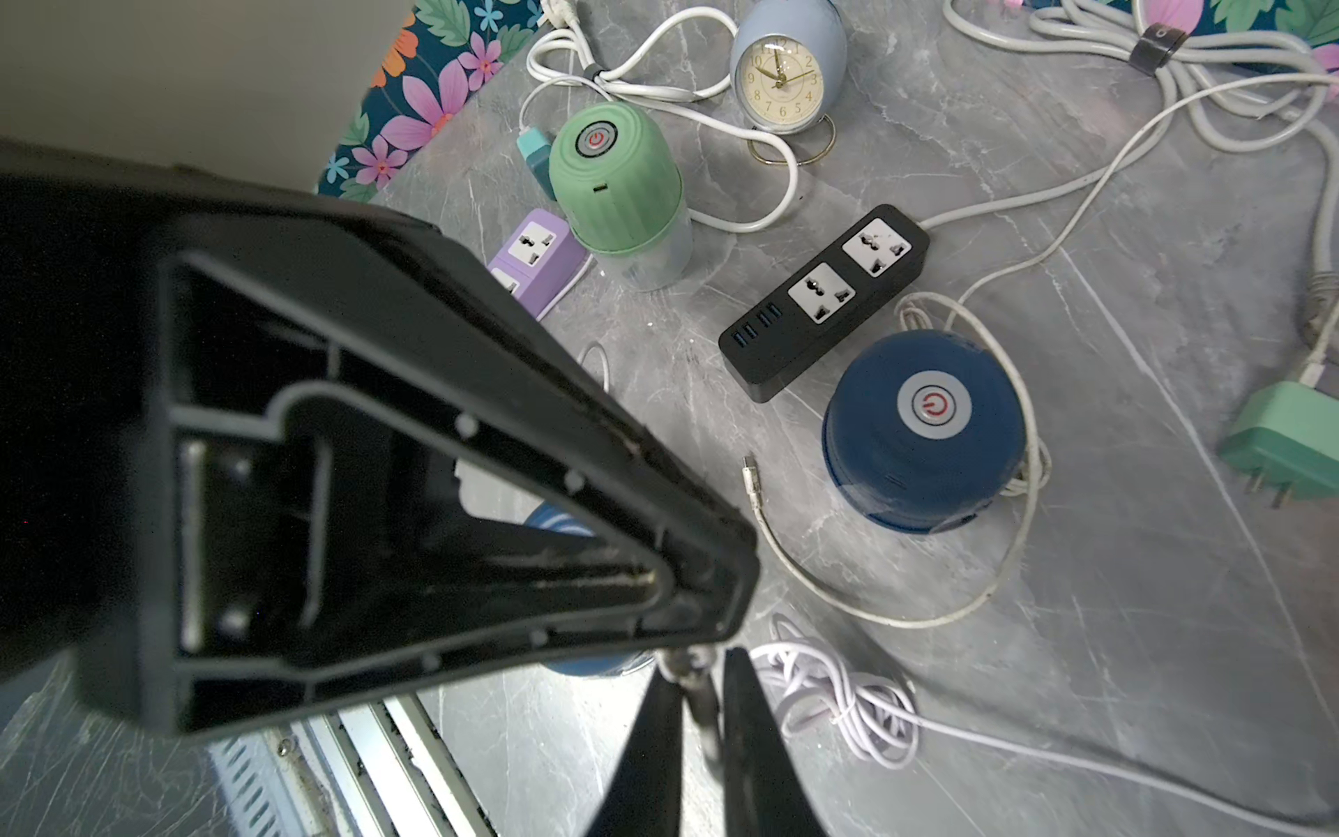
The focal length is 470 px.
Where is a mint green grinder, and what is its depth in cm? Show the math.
Pixel: (616, 176)
Endpoints: (569, 223), (679, 172)
Size in pixels = √((679 - 569)² + (223 - 172)²) = 121 px
True size ≈ 8.3 cm
Distance = focal length × true size / size in pixels = 470 × 8.3 / 121 = 32.2 cm
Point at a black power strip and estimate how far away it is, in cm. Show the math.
Pixel: (872, 263)
Endpoints: (733, 375), (916, 224)
Size in pixels = √((916 - 733)² + (375 - 224)²) = 237 px
True size ≈ 16.1 cm
Distance = focal length × true size / size in pixels = 470 × 16.1 / 237 = 31.9 cm
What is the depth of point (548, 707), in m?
0.306
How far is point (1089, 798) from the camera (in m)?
0.235
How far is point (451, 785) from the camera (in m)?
0.304
